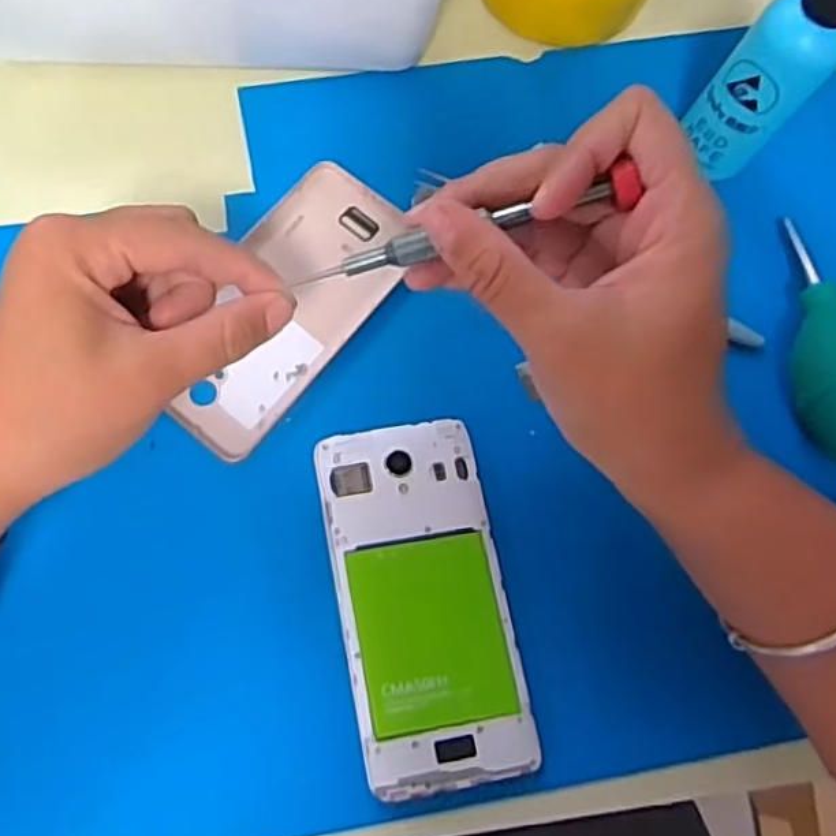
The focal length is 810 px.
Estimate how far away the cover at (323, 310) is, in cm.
37.9
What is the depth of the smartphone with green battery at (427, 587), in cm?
33.5
